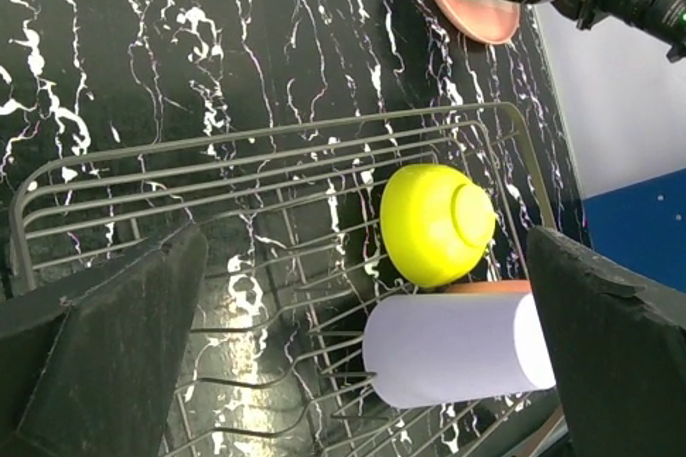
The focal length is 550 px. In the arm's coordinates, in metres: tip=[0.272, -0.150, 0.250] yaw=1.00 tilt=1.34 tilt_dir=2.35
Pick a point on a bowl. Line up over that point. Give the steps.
Bowl: pixel (437, 217)
Where the gripper would land: (80, 312)
Error right in the picture ≈ 0.231 m
Error up in the picture ≈ 0.091 m
Picture right, in the arm's axes = (cos(yaw), sin(yaw)) = (cos(1.00), sin(1.00)) = (0.540, 0.841)
Picture up, in the arm's axes = (-sin(yaw), cos(yaw)) = (-0.841, 0.540)
Move = error right × picture right + error up × picture up = 0.231 × (0.540, 0.841) + 0.091 × (-0.841, 0.540) = (0.048, 0.243) m
New position = tip + move = (0.272, -0.150) + (0.048, 0.243) = (0.320, 0.093) m
Length of the move = √(0.048² + 0.243²) = 0.248 m
Lined up before the move (within 0.02 m)? 0.248 ≥ 0.02, so no
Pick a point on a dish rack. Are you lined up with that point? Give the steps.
Dish rack: pixel (277, 415)
Where the gripper would land: (80, 312)
Error right in the picture ≈ 0.142 m
Error up in the picture ≈ -0.056 m
Picture right, in the arm's axes = (cos(yaw), sin(yaw)) = (cos(1.00), sin(1.00)) = (0.540, 0.841)
Picture up, in the arm's axes = (-sin(yaw), cos(yaw)) = (-0.841, 0.540)
Move = error right × picture right + error up × picture up = 0.142 × (0.540, 0.841) + (-0.056) × (-0.841, 0.540) = (0.124, 0.089) m
New position = tip + move = (0.272, -0.150) + (0.124, 0.089) = (0.396, -0.061) m
Length of the move = √(0.124² + 0.089²) = 0.153 m
Lined up (within 0.02 m)? 0.153 ≥ 0.02, so no
